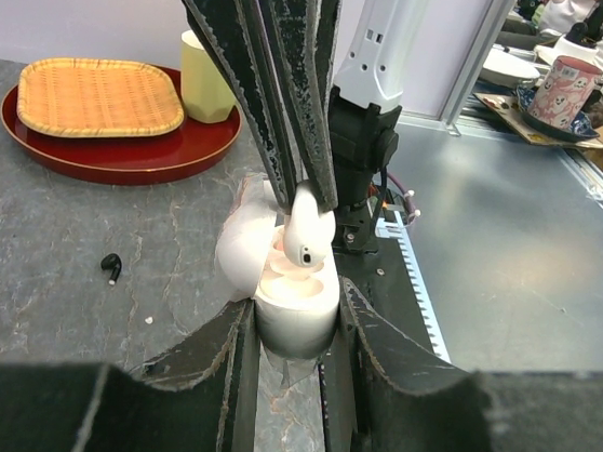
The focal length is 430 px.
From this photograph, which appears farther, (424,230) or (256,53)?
(424,230)

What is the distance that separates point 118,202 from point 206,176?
0.377ft

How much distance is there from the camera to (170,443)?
0.054 meters

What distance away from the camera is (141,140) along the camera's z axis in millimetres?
565

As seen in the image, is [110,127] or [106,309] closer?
[106,309]

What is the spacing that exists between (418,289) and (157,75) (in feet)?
1.647

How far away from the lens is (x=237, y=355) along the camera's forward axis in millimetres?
89

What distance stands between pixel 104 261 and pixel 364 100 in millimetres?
296

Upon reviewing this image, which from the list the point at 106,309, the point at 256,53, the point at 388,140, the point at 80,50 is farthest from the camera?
the point at 80,50

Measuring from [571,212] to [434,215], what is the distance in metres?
0.257

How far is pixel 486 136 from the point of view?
2.651 ft

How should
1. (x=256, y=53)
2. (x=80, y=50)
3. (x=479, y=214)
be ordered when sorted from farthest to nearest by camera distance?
1. (x=80, y=50)
2. (x=479, y=214)
3. (x=256, y=53)

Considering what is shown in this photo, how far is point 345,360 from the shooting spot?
10.6 cm

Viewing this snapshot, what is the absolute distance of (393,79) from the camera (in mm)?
410

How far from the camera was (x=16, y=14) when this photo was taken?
65.4cm

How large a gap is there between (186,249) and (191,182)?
0.116 m

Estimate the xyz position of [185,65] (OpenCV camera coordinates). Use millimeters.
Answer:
(-159, -219, 582)

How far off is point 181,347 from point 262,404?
0.272 meters

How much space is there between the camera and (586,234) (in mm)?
620

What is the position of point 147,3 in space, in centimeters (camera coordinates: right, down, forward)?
(-23.7, -34.1, 65.4)

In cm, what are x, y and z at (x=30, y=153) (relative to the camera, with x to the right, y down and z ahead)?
(-30.8, -8.3, 48.1)

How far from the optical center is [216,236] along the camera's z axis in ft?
1.526

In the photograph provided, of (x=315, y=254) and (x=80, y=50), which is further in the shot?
(x=80, y=50)
